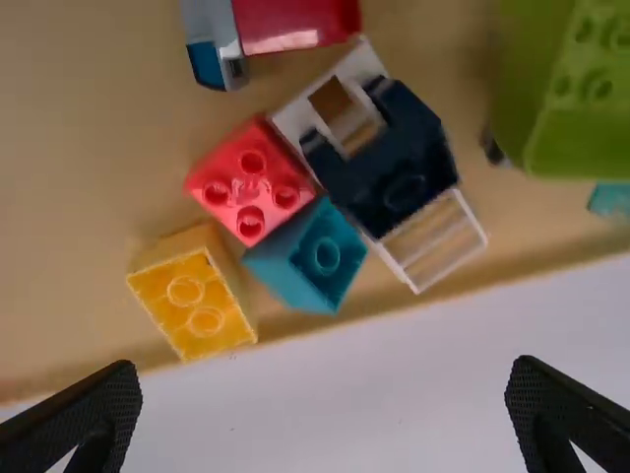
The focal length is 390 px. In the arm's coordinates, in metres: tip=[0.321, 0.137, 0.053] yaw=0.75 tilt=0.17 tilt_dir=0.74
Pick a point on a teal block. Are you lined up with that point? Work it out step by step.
Teal block: at (309, 261)
Going straight down, the gripper lands at: (300, 275)
Error right in the picture ≈ 0.004 m
Error up in the picture ≈ 0.002 m
Picture right, in the arm's axes = (cos(yaw), sin(yaw)) = (cos(0.75), sin(0.75)) = (0.732, 0.682)
Picture up, in the arm's axes = (-sin(yaw), cos(yaw)) = (-0.682, 0.732)
Move = error right · picture right + error up · picture up = 0.004 · (0.732, 0.682) + 0.002 · (-0.682, 0.732) = (0.002, 0.004) m
New position = tip + move = (0.321, 0.137) + (0.002, 0.004) = (0.323, 0.141) m
Length of the move = √(0.002² + 0.004²) = 0.004 m
Lined up (within 0.02 m)? 0.004 < 0.02, so yes
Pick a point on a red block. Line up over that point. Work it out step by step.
Red block: at (250, 182)
Going straight down, the gripper lands at: (300, 275)
Error right in the picture ≈ -0.015 m
Error up in the picture ≈ 0.033 m
Picture right, in the arm's axes = (cos(yaw), sin(yaw)) = (cos(0.75), sin(0.75)) = (0.732, 0.682)
Picture up, in the arm's axes = (-sin(yaw), cos(yaw)) = (-0.682, 0.732)
Move = error right · picture right + error up · picture up = -0.015 · (0.732, 0.682) + 0.033 · (-0.682, 0.732) = (-0.033, 0.014) m
New position = tip + move = (0.321, 0.137) + (-0.033, 0.014) = (0.288, 0.151) m
Length of the move = √((-0.033)² + 0.014²) = 0.036 m
Lined up to begin with (within 0.02 m)? 0.036 ≥ 0.02, so no
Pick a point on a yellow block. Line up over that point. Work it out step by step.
Yellow block: at (184, 278)
Going straight down, the gripper lands at: (300, 275)
Error right in the picture ≈ -0.042 m
Error up in the picture ≈ -0.003 m
Picture right, in the arm's axes = (cos(yaw), sin(yaw)) = (cos(0.75), sin(0.75)) = (0.732, 0.682)
Picture up, in the arm's axes = (-sin(yaw), cos(yaw)) = (-0.682, 0.732)
Move = error right · picture right + error up · picture up = -0.042 · (0.732, 0.682) + (-0.003) · (-0.682, 0.732) = (-0.029, -0.031) m
New position = tip + move = (0.321, 0.137) + (-0.029, -0.031) = (0.292, 0.106) m
Length of the move = √((-0.029)² + (-0.031)²) = 0.042 m
Lined up to begin with (within 0.02 m)? 0.042 ≥ 0.02, so no
